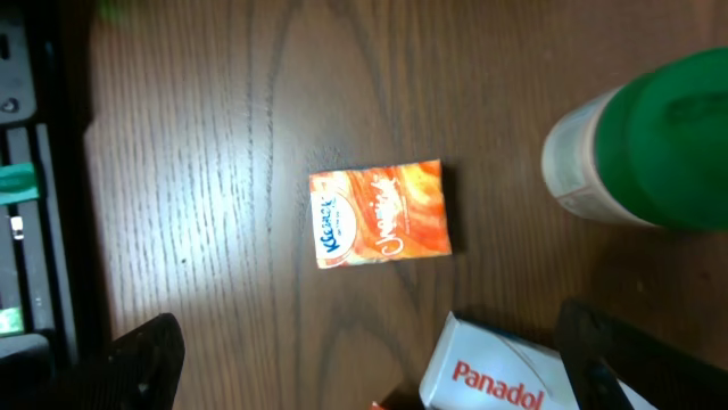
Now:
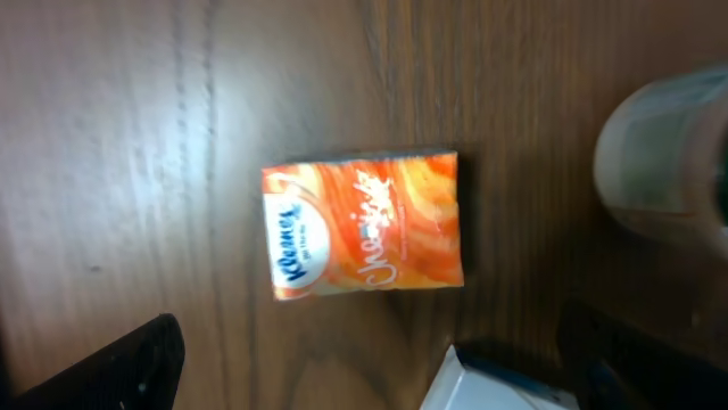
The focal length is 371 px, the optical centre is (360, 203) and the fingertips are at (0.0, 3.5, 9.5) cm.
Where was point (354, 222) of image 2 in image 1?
[372, 208]
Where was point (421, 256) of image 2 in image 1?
[419, 231]
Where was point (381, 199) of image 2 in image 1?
[390, 192]
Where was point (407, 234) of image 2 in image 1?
[409, 215]
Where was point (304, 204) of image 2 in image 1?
[338, 197]
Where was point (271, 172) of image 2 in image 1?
[315, 177]
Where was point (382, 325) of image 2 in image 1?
[396, 296]
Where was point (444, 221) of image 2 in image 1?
[433, 205]
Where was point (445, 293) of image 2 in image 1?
[442, 268]
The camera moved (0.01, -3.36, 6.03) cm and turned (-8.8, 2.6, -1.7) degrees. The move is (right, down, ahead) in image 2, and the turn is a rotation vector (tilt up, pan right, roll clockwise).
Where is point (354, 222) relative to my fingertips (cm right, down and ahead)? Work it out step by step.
In image 1: (372, 208)
Lens distortion: small
Corrected for the turn = (372, 208) rotated by (8.8, -2.6, 1.7) degrees = (356, 151)
Disparity in y = 151 - 222 = -71 px
Pixels from centre = 151 - 203 = -52 px
Depth = (focal length * move down - pixels from centre * move ahead) / disparity = (371 * (-3.36) - (-52) * 6.03) / (-71) = (-1246.56 - (-313.56)) / (-71) = -933 / (-71) = 13.1 cm
Right of the camera = (x - centre x) * depth / focal length = (354 - 360) * 13.1 / 371 = -0.2 cm
Down from the camera = (y - centre y) * depth / focal length = (222 - 203) * 13.1 / 371 = 0.7 cm
Offset = (right, down, depth) - fingertips = (-0.2, 0.7, 13.1) - (0.0, 3.5, 9.5) = (-0.2, -2.8, 3.6) cm
Would closing now pinch that exact spot? no
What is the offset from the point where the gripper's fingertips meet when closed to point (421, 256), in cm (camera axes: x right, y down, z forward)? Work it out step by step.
In image 1: (419, 231)
Lens distortion: small
Corrected for the turn = (419, 231) rotated by (8.8, -2.6, 1.7) degrees = (402, 175)
Disparity in y = 175 - 256 = -81 px
Pixels from centre = 175 - 203 = -28 px
Depth = (focal length * move down - pixels from centre * move ahead) / disparity = (371 * (-3.36) - (-28) * 6.03) / (-81) = (-1246.56 - (-168.84)) / (-81) = -1077.72 / (-81) = 13.3 cm
Right of the camera = (x - centre x) * depth / focal length = (421 - 360) * 13.3 / 371 = 2.2 cm
Down from the camera = (y - centre y) * depth / focal length = (256 - 203) * 13.3 / 371 = 1.9 cm
Offset = (right, down, depth) - fingertips = (2.2, 1.9, 13.3) - (0.0, 3.5, 9.5) = (2.2, -1.6, 3.8) cm
Would closing now pinch that exact spot? no
